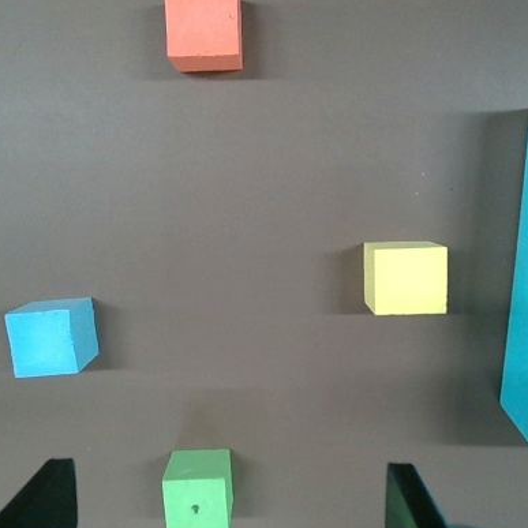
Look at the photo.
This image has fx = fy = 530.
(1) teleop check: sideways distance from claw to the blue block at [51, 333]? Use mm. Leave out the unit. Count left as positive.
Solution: 185
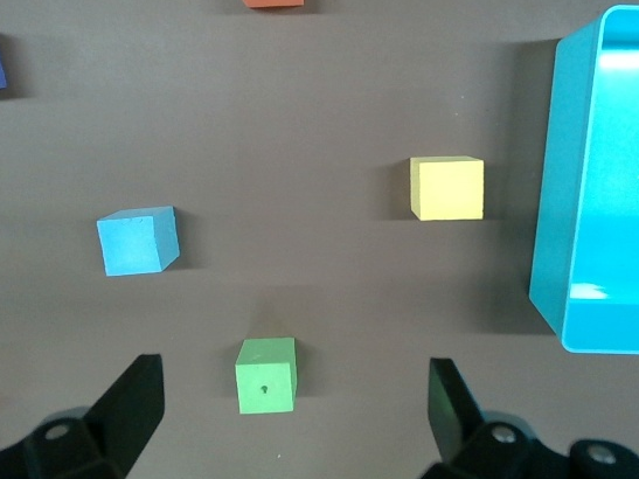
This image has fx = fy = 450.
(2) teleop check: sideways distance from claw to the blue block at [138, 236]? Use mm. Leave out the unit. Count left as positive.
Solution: 185
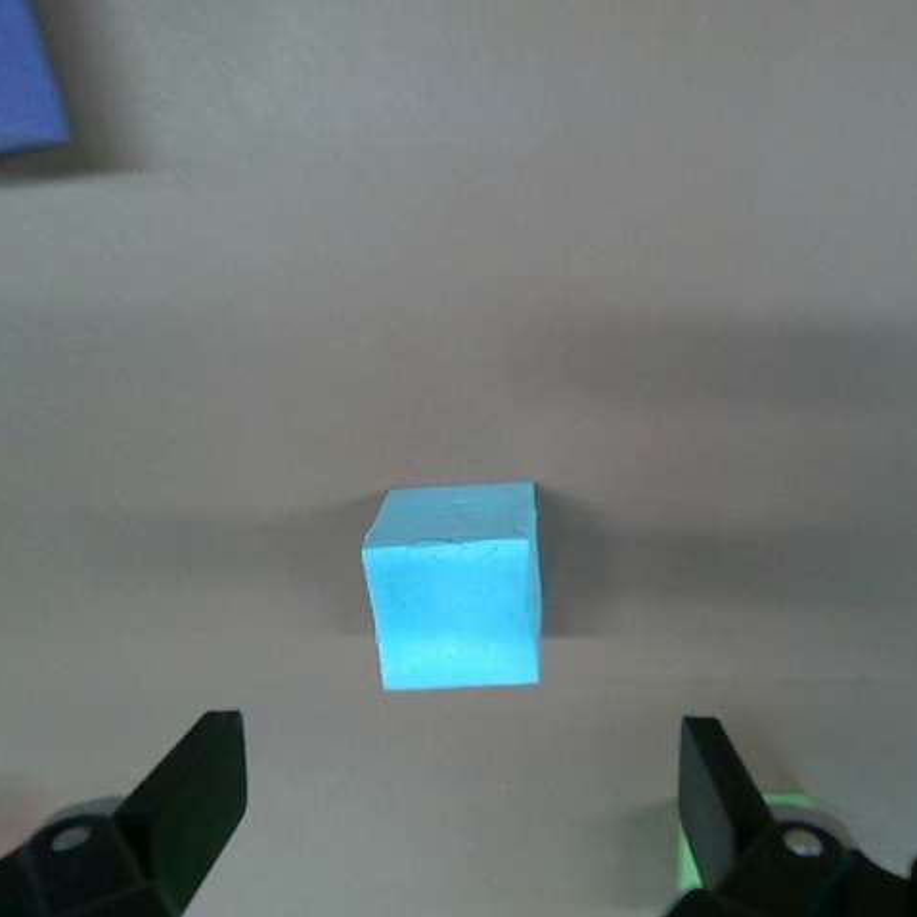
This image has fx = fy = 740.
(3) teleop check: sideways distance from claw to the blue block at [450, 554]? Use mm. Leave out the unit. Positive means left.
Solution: 12
